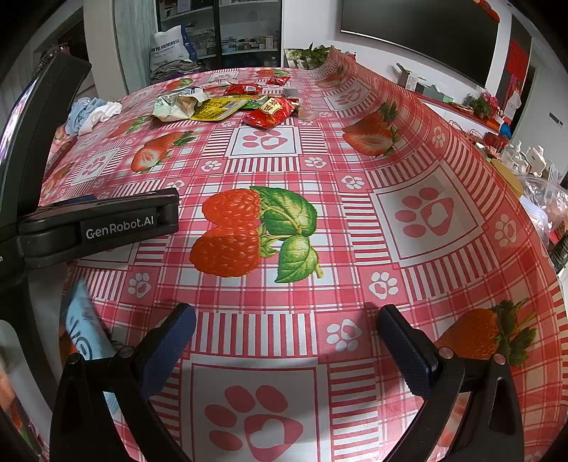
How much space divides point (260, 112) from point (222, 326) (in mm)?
232

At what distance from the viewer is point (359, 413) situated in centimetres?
8.1

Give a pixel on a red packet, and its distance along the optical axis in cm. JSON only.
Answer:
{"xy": [269, 112], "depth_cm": 22.2}

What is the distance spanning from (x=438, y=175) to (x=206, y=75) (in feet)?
1.941

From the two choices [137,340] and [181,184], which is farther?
[181,184]

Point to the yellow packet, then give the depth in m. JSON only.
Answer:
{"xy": [219, 109], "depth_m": 0.265}

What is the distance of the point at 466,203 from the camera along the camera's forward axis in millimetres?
110

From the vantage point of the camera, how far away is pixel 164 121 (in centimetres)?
24.4

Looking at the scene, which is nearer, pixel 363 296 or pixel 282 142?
pixel 363 296

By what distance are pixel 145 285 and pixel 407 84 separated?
2407 millimetres

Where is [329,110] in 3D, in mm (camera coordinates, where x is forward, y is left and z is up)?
(267, -61, 188)

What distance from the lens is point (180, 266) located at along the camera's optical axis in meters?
0.129

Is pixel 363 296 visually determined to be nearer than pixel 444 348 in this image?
No

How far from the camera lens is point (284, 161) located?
19.2 centimetres

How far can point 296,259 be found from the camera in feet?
0.437

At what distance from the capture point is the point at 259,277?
12.6 centimetres

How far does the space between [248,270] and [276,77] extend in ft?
1.352

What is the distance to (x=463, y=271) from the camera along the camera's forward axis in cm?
10.4

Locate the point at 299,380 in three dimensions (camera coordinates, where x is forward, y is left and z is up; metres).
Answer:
(0.094, -0.006, -0.068)
